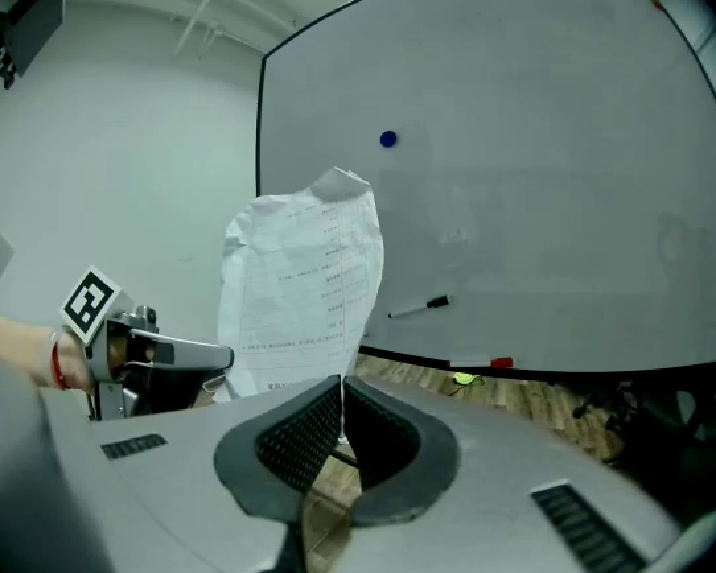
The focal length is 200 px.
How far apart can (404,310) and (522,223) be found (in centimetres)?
23.9

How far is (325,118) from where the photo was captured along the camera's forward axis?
366mm

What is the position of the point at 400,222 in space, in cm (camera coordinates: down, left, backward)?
(-11.2, -7.6, -33.7)

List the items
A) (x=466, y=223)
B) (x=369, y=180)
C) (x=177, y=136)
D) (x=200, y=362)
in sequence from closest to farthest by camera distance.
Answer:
1. (x=200, y=362)
2. (x=466, y=223)
3. (x=369, y=180)
4. (x=177, y=136)

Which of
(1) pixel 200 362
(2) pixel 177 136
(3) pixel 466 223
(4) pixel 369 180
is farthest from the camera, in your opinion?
(2) pixel 177 136

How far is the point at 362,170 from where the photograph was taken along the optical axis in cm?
35.2

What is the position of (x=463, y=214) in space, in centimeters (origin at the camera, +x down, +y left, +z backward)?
(-11.2, -16.8, -28.9)

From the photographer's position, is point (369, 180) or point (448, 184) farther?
point (369, 180)

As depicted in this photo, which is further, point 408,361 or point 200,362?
point 408,361

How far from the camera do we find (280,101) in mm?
412

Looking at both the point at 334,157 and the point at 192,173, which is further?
the point at 192,173

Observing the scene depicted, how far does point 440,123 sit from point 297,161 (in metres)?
0.329

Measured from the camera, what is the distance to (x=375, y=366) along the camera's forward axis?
6.189ft

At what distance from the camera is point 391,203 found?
33.8 cm

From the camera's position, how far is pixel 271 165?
46.3 centimetres

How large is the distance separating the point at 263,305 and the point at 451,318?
287 millimetres

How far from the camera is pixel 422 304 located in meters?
0.341

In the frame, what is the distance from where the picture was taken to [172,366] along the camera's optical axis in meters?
0.131

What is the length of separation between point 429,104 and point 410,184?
0.518 ft

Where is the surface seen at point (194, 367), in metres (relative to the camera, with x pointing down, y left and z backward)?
(0.079, 0.151, -0.145)

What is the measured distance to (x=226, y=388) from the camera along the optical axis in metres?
0.168

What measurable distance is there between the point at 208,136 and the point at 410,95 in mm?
2080

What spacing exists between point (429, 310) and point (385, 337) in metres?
0.103
